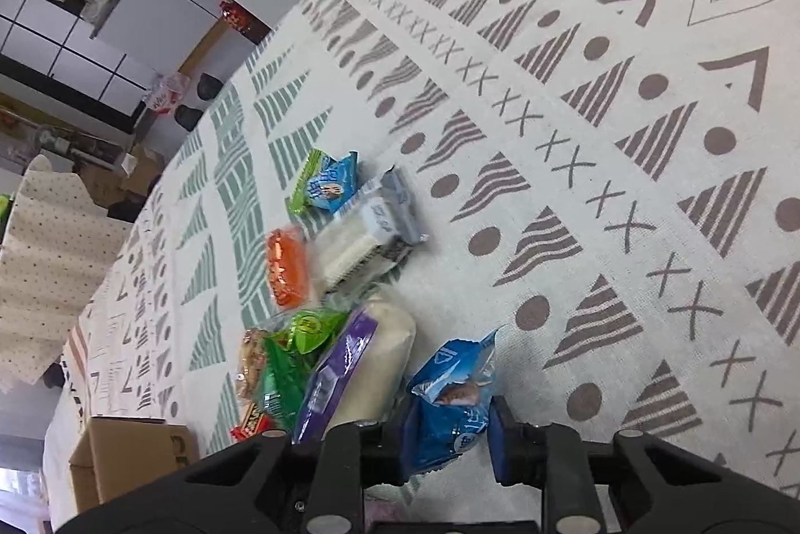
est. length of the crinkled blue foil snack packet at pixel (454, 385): 0.04 m
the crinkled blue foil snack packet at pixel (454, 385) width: 0.02 m
